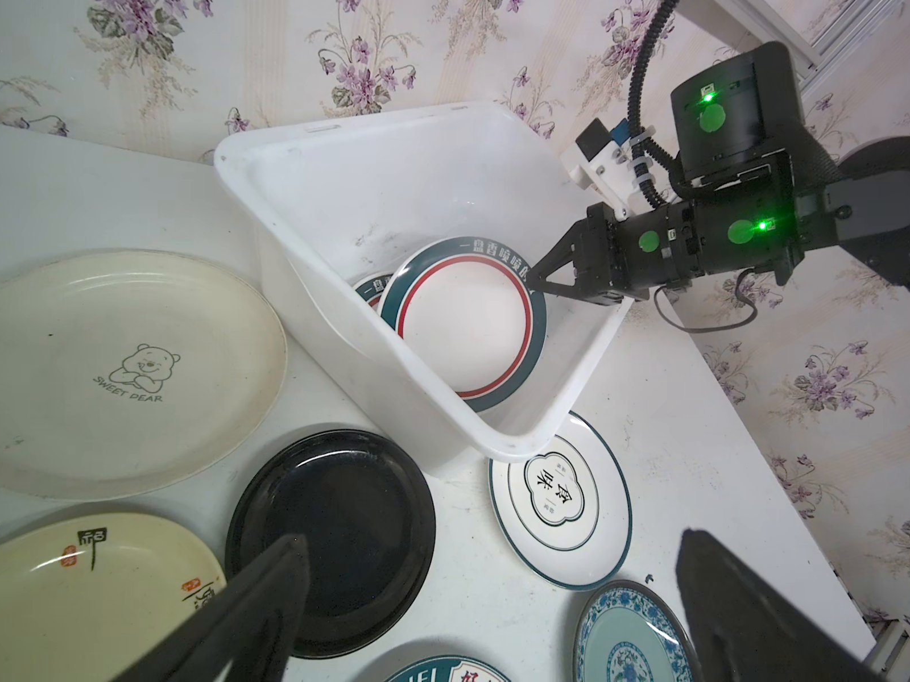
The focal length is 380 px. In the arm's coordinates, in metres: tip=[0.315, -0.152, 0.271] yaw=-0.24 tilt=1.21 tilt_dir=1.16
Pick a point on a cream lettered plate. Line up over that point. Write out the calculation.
Cream lettered plate: at (77, 595)
Going straight down, the gripper lands at: (339, 640)
Gap right in the image ≈ -0.155 m
Gap up in the image ≈ 0.018 m
Image right, in the arm's axes = (cos(yaw), sin(yaw)) = (cos(-0.24), sin(-0.24)) = (0.971, -0.238)
Image up, in the arm's axes = (-sin(yaw), cos(yaw)) = (0.238, 0.971)
Move = gap right × image right + gap up × image up = -0.155 × (0.971, -0.238) + 0.018 × (0.238, 0.971) = (-0.146, 0.054) m
Target = tip + move = (0.315, -0.152) + (-0.146, 0.054) = (0.169, -0.098) m
Length of the move = √((-0.146)² + 0.054²) = 0.156 m
Lined up before the move (within 0.02 m)? 0.156 ≥ 0.02, so no
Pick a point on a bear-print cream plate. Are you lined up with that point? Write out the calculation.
Bear-print cream plate: at (122, 353)
Going straight down, the gripper lands at: (339, 640)
Gap right in the image ≈ -0.209 m
Gap up in the image ≈ 0.169 m
Image right, in the arm's axes = (cos(yaw), sin(yaw)) = (cos(-0.24), sin(-0.24)) = (0.971, -0.238)
Image up, in the arm's axes = (-sin(yaw), cos(yaw)) = (0.238, 0.971)
Move = gap right × image right + gap up × image up = -0.209 × (0.971, -0.238) + 0.169 × (0.238, 0.971) = (-0.163, 0.214) m
Target = tip + move = (0.315, -0.152) + (-0.163, 0.214) = (0.152, 0.062) m
Length of the move = √((-0.163)² + 0.214²) = 0.269 m
Lined up (within 0.02 m)? 0.269 ≥ 0.02, so no
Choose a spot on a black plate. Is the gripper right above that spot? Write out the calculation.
Black plate: at (342, 489)
Going straight down, the gripper lands at: (339, 640)
Gap right in the image ≈ -0.021 m
Gap up in the image ≈ 0.096 m
Image right, in the arm's axes = (cos(yaw), sin(yaw)) = (cos(-0.24), sin(-0.24)) = (0.971, -0.238)
Image up, in the arm's axes = (-sin(yaw), cos(yaw)) = (0.238, 0.971)
Move = gap right × image right + gap up × image up = -0.021 × (0.971, -0.238) + 0.096 × (0.238, 0.971) = (0.002, 0.098) m
Target = tip + move = (0.315, -0.152) + (0.002, 0.098) = (0.317, -0.054) m
Length of the move = √(0.002² + 0.098²) = 0.098 m
Lined up (within 0.02 m)? 0.098 ≥ 0.02, so no
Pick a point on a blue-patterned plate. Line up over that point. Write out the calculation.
Blue-patterned plate: at (634, 645)
Going straight down, the gripper lands at: (339, 640)
Gap right in the image ≈ 0.274 m
Gap up in the image ≈ 0.004 m
Image right, in the arm's axes = (cos(yaw), sin(yaw)) = (cos(-0.24), sin(-0.24)) = (0.971, -0.238)
Image up, in the arm's axes = (-sin(yaw), cos(yaw)) = (0.238, 0.971)
Move = gap right × image right + gap up × image up = 0.274 × (0.971, -0.238) + 0.004 × (0.238, 0.971) = (0.267, -0.061) m
Target = tip + move = (0.315, -0.152) + (0.267, -0.061) = (0.582, -0.213) m
Length of the move = √(0.267² + (-0.061)²) = 0.274 m
Lined up before the move (within 0.02 m)? 0.274 ≥ 0.02, so no
